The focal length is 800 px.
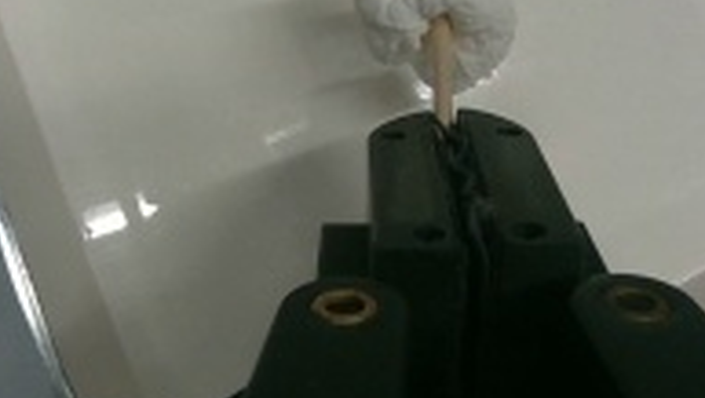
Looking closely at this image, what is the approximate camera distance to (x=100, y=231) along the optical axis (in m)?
0.117

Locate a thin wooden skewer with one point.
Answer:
(440, 89)

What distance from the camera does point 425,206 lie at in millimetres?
86

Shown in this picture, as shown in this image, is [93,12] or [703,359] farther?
[93,12]

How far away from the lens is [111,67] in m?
0.127

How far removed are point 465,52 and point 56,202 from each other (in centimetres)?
6.2

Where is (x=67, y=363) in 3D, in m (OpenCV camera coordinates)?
(-0.039, 0.022, 0.109)

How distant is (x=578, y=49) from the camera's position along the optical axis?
145mm

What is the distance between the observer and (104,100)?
0.410 feet

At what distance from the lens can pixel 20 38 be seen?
125mm

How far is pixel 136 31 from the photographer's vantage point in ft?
0.429

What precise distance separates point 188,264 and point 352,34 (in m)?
0.050

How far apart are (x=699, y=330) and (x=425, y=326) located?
0.99 inches

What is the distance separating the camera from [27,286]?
9.5 cm

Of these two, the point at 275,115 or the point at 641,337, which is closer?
the point at 641,337

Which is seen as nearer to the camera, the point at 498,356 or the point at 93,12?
the point at 498,356

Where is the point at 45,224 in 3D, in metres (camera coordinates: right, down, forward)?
(-0.043, 0.003, 0.112)

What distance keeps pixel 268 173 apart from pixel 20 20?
47mm
